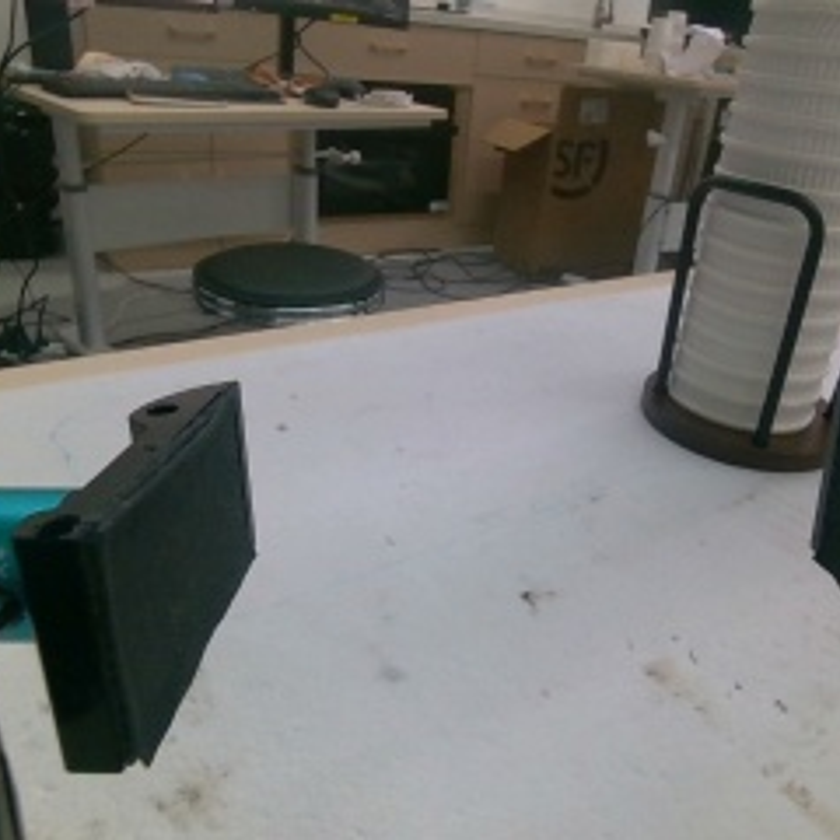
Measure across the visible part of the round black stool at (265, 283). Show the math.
Actual span ~ 29.9 cm
Endpoints: (194, 283), (383, 283)
Span in the image = 383 - 194 = 189 px
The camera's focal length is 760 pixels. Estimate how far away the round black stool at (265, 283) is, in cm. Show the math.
Distance = focal length * actual span / span in the image = 760 * 29.9 / 189 = 120.2 cm
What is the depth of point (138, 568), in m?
0.071
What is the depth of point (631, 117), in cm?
257.5
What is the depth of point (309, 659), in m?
0.235
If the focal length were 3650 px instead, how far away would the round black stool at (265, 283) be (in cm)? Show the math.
Distance = focal length * actual span / span in the image = 3650 * 29.9 / 189 = 577.4 cm
